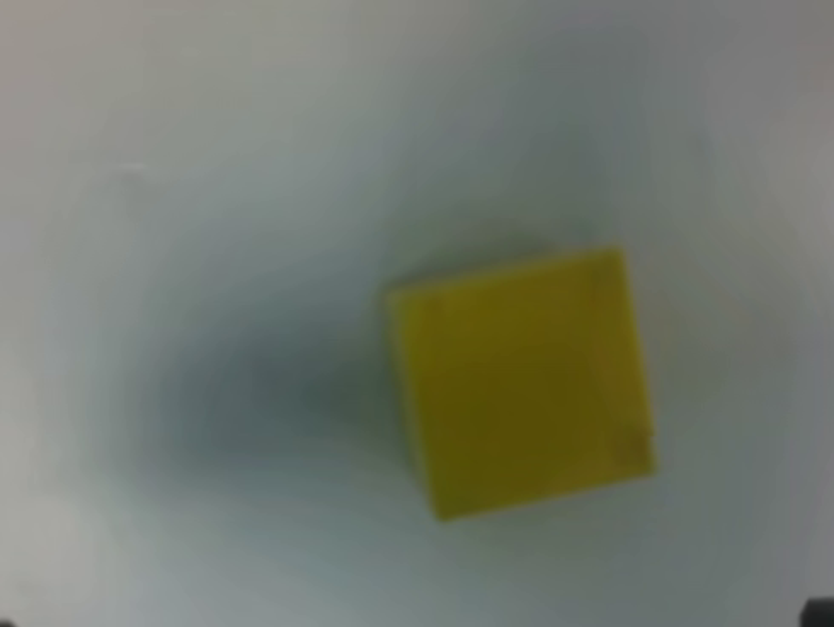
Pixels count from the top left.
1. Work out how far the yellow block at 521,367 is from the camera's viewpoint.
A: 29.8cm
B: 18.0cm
B
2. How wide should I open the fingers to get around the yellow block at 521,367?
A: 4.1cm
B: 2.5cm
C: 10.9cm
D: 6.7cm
A
